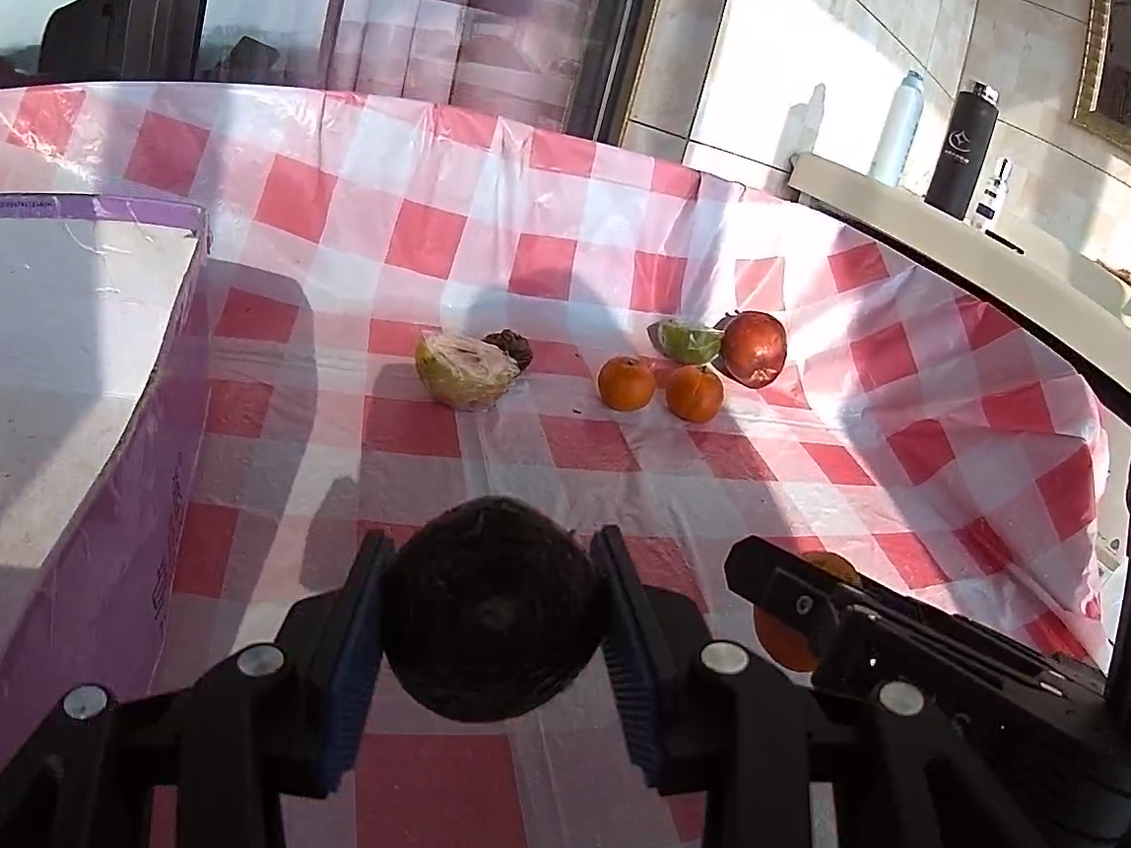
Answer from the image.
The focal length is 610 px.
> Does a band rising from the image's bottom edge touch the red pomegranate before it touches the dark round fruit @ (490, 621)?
no
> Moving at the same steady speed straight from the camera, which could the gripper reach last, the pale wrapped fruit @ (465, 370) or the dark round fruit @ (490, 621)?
the pale wrapped fruit
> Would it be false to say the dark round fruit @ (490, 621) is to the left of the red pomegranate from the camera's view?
no
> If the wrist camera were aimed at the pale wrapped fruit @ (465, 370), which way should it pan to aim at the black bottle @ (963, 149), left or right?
right
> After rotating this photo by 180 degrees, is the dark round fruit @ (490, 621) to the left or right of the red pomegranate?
right
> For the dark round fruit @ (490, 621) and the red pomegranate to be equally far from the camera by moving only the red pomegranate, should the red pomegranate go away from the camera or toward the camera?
toward the camera
